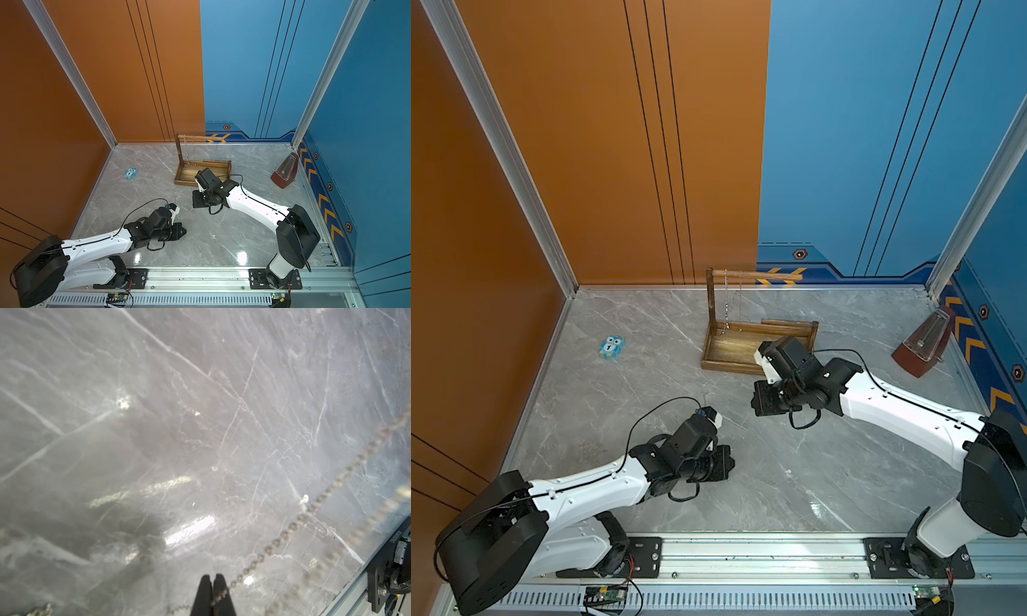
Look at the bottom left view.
Query: Camera-to-spot at (265, 388) range?
Result: about 15.2 cm
Query: The spot at (325, 589) from the spot at (229, 602), distance?
Result: about 19.6 cm
Query: Quick one: depth of the spot at (185, 537)?
Result: about 12.1 cm
Query: For the log: distance between the spot at (61, 415) and the spot at (185, 537)?
Result: about 8.1 cm
Query: Check which of the spot at (229, 602) and the spot at (325, 589) is farther from the camera.
Result: the spot at (325, 589)
Query: Estimate the distance between the camera and the spot at (61, 415).
Result: about 8.7 cm
Query: What's the range from the camera to the spot at (107, 543)?
Result: about 9.8 cm
